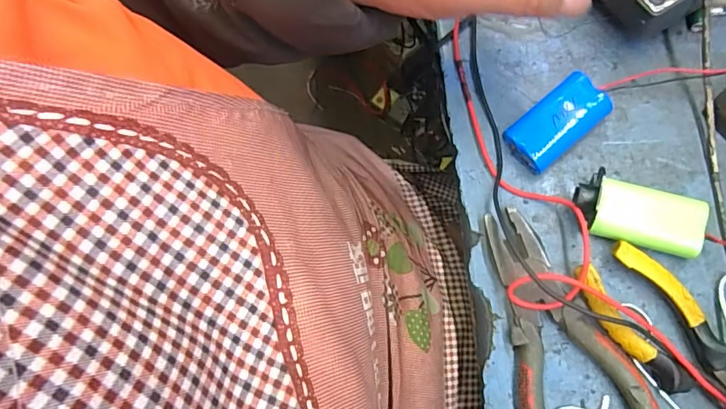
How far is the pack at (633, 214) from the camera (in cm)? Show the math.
Endpoints: (574, 195), (705, 236)
Actual size ≈ 8.5 cm
Size in pixels = √((705 - 574)² + (236 - 195)²) = 137 px
Focal length ≈ 510 px
Depth = focal length · actual size / size in pixels = 510 · 8.5 / 137 = 31.6 cm
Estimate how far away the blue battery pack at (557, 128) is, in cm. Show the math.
Endpoints: (518, 158), (598, 88)
Actual size ≈ 7.1 cm
Size in pixels = √((598 - 518)² + (158 - 88)²) = 106 px
Depth = focal length · actual size / size in pixels = 510 · 7.1 / 106 = 34.2 cm
